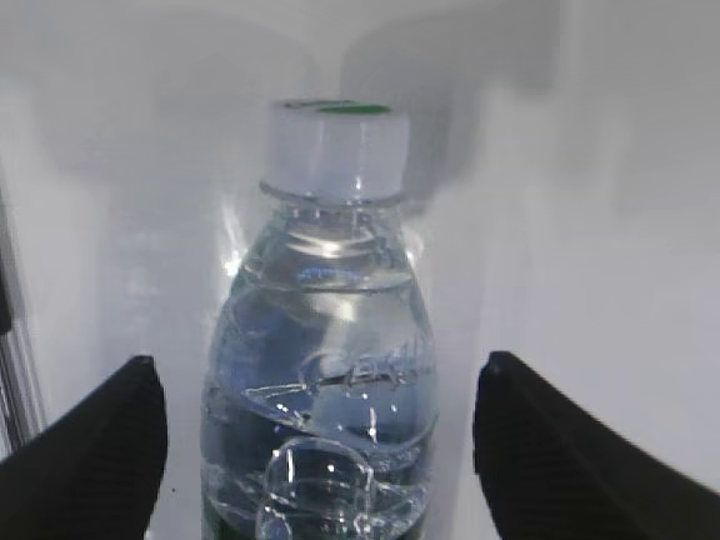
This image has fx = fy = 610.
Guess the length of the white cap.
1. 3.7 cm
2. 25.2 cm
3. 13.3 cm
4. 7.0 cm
1
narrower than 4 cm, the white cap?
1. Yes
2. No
1
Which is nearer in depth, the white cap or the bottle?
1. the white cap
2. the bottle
2
